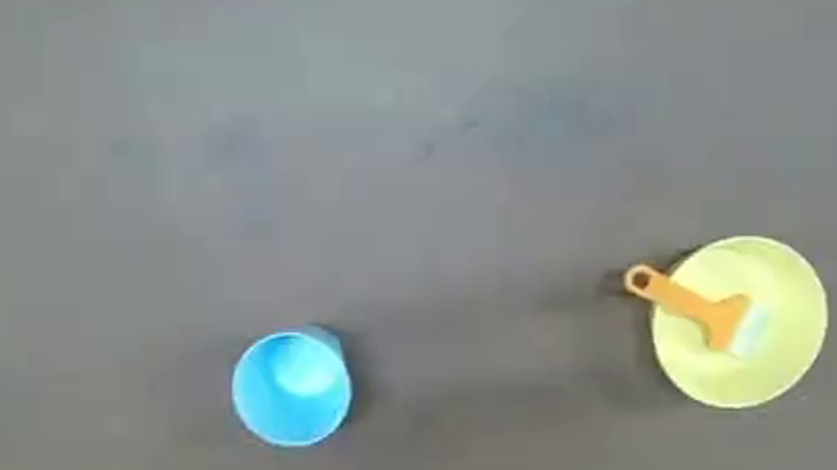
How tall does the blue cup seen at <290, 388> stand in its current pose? 7.0 centimetres
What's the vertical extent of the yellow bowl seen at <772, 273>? 4.0 centimetres
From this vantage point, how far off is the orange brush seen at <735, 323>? 56.9 centimetres
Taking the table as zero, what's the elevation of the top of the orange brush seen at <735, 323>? 4.6 centimetres
